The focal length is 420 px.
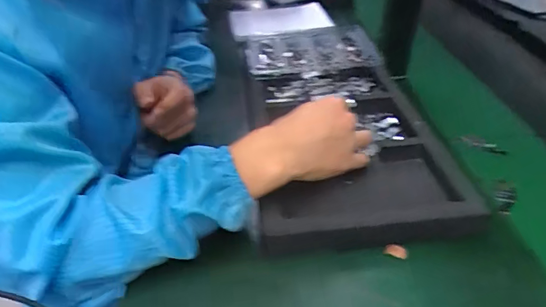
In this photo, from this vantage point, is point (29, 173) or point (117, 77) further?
point (117, 77)

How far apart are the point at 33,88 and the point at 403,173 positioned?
387 millimetres

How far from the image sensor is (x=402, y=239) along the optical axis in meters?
0.42

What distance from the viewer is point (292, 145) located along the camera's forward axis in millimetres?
415

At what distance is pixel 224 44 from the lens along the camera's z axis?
84.7cm

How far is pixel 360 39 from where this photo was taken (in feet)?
2.54

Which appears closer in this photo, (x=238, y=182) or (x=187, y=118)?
(x=238, y=182)

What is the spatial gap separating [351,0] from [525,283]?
863 millimetres

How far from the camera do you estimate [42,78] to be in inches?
15.08

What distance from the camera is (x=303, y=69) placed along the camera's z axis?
690 millimetres

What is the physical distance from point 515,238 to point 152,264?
35.4cm

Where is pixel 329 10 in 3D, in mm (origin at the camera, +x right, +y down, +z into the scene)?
(146, -368, 1085)

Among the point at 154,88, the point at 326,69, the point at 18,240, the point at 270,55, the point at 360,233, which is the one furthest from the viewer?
the point at 270,55

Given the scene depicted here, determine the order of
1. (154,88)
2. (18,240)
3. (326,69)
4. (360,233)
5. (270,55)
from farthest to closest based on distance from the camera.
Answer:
(270,55) → (326,69) → (154,88) → (360,233) → (18,240)

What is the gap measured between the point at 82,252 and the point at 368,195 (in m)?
0.28

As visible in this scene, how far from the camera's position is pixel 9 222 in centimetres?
34.7

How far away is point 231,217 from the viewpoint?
385 mm

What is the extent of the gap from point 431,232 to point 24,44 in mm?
410

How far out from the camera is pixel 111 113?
21.36 inches

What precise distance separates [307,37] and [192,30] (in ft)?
0.70

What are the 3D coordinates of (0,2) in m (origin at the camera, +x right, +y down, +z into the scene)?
(-0.228, -0.126, 0.351)

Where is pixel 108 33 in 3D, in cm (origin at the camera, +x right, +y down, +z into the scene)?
(-19.5, -14.2, 49.8)

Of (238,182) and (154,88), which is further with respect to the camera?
(154,88)
